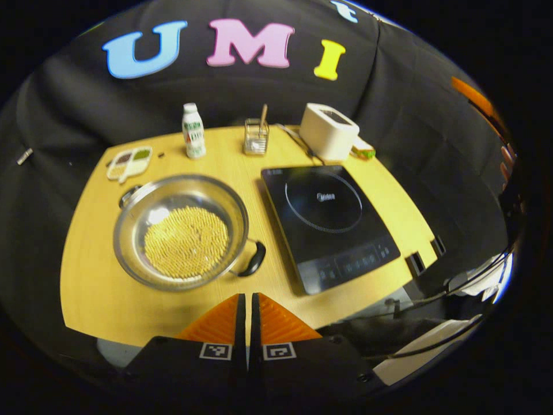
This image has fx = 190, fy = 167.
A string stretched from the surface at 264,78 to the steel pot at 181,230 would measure 75.6 cm.
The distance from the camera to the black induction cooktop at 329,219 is 38.2 cm.
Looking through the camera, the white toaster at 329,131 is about 51.2 cm away.
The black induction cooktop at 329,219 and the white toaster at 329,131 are 32.5 cm apart.
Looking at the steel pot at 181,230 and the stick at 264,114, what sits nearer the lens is the steel pot.
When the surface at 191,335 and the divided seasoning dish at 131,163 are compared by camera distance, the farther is the divided seasoning dish at 131,163.
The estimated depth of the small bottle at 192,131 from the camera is 44.9 cm.
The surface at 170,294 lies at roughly 26.6 cm from the camera.
